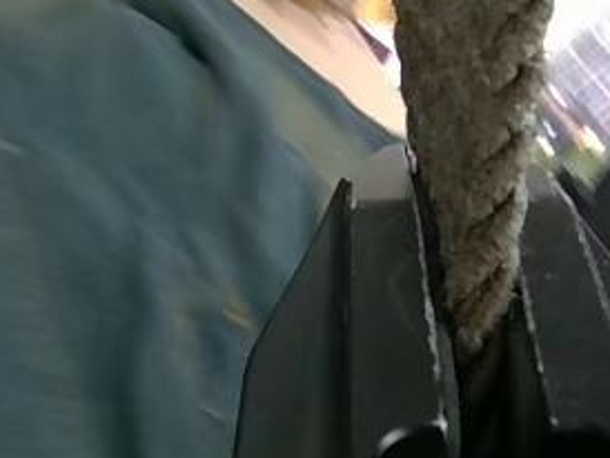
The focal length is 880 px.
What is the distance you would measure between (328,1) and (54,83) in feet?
1.044

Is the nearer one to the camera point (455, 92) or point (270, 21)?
point (455, 92)

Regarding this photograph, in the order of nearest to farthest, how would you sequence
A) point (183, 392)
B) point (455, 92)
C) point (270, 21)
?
1. point (455, 92)
2. point (183, 392)
3. point (270, 21)

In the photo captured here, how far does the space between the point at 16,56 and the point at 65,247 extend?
6.9cm

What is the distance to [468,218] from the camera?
64 millimetres

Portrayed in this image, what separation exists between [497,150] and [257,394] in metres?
0.024

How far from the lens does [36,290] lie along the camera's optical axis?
8.84 inches

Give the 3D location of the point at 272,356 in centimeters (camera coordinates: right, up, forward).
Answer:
(-0.2, -0.9, 6.5)

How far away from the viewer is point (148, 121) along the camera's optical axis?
31.2 centimetres

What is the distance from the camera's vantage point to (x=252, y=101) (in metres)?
0.395

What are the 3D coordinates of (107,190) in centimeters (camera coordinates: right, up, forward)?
(-5.9, 1.2, 27.2)

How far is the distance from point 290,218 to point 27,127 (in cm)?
12.9

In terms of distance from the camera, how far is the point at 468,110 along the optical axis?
63 millimetres

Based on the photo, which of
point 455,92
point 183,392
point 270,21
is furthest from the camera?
point 270,21

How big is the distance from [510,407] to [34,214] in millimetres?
198

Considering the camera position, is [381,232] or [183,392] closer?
[381,232]

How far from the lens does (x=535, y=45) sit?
0.190 ft

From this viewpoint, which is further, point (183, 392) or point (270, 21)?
point (270, 21)

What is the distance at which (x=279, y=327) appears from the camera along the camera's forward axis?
6.6cm

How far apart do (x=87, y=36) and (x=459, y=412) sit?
0.271 m

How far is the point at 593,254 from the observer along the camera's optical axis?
69 mm

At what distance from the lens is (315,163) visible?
17.24 inches

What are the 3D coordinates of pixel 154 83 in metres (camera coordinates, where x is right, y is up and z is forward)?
(-0.056, 0.054, 0.328)
